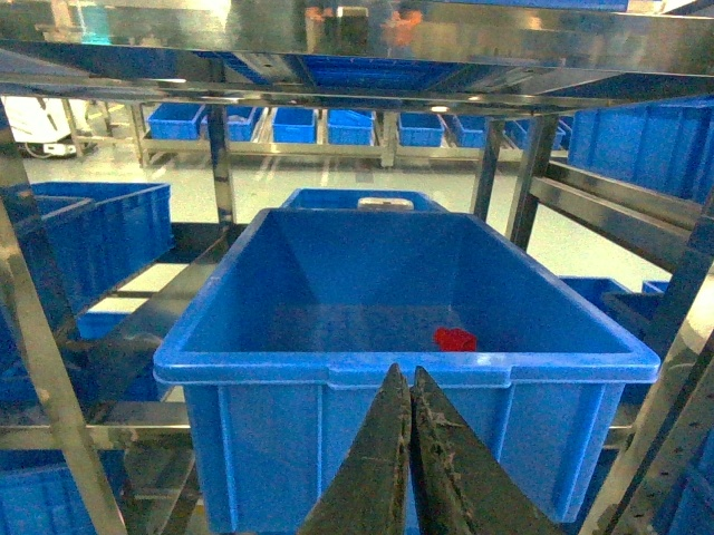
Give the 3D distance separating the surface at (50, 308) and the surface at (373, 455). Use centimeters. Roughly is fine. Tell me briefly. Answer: Roughly 46 cm in a straight line.
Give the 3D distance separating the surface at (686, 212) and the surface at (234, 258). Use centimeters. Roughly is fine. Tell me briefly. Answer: Roughly 65 cm in a straight line.
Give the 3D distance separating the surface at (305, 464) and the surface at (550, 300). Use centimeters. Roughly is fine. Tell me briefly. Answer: Roughly 29 cm in a straight line.
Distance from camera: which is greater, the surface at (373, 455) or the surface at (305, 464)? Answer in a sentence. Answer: That's the surface at (305, 464).
